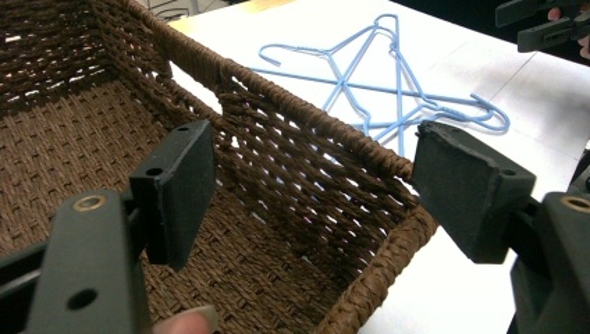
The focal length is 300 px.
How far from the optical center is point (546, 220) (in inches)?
2.61

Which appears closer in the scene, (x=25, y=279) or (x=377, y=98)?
(x=25, y=279)

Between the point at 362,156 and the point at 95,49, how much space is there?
1.120 feet

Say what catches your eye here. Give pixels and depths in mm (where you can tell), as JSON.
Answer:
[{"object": "basket wall", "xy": [297, 113], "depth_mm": 157}, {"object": "hangers", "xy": [400, 91]}]

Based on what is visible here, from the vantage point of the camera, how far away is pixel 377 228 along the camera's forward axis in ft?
0.496

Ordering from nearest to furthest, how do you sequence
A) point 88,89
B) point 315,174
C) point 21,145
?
point 315,174 < point 21,145 < point 88,89

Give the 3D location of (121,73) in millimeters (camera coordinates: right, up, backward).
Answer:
(-196, 107, -339)

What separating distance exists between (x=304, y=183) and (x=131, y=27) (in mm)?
210

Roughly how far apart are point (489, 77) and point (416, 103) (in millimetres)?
145

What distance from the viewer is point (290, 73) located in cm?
39.8

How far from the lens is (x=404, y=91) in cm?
38.3

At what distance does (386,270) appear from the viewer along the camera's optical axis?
0.301ft

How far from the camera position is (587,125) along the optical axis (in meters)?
0.359

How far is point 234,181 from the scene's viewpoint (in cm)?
24.9

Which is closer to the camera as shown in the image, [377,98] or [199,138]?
[199,138]

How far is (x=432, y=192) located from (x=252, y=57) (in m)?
0.372

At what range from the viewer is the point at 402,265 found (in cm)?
9.6

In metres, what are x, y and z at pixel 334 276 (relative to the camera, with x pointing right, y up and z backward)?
(0.027, -0.075, -0.208)
